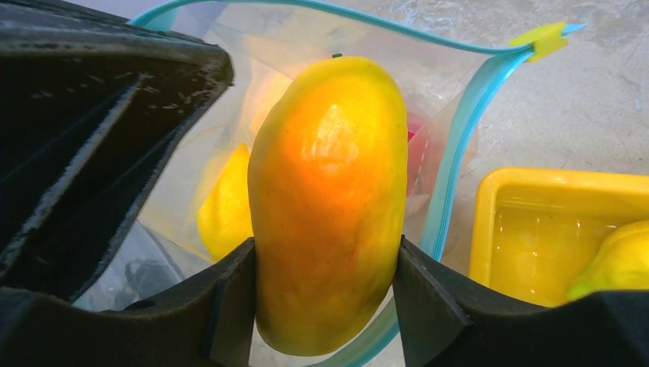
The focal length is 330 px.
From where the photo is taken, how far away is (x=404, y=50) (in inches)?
12.58

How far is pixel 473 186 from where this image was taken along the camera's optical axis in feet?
0.90

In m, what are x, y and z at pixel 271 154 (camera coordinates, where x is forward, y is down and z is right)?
(0.099, -0.010, -0.018)

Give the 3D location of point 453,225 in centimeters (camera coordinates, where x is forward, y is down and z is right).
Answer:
(27.2, 3.1, 10.1)

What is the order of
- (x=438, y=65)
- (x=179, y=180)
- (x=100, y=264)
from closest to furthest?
1. (x=100, y=264)
2. (x=438, y=65)
3. (x=179, y=180)

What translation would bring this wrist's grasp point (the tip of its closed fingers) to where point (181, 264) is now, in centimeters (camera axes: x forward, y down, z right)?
(21.7, 5.9, -16.3)

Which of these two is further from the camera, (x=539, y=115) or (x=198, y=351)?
(x=539, y=115)

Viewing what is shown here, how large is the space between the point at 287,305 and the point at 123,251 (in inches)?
14.30

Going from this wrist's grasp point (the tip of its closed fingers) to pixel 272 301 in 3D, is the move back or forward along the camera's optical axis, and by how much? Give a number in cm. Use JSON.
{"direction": "back", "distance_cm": 3.3}

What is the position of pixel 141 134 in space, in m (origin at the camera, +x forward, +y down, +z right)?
(0.086, -0.014, -0.049)

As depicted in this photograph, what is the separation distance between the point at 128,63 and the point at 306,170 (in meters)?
0.05

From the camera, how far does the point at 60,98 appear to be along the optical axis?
2.42 inches

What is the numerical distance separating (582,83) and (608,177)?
0.11 metres

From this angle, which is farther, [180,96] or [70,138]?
[180,96]

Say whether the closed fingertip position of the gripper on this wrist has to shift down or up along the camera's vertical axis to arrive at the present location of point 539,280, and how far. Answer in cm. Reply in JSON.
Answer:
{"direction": "down", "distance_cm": 4.2}

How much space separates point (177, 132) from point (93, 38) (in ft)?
0.12

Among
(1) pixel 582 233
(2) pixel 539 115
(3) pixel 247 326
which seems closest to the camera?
(3) pixel 247 326

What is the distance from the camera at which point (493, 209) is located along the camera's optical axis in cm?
20.7

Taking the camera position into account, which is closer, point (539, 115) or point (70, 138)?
point (70, 138)

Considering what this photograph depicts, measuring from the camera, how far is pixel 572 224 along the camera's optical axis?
240 mm

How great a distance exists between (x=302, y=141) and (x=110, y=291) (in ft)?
1.32

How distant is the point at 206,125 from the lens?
393mm

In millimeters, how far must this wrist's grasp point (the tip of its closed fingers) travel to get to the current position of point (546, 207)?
177

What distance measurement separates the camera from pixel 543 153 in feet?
0.85

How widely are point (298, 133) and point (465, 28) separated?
278 mm

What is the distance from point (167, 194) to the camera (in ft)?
1.29

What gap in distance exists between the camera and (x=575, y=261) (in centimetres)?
23.5
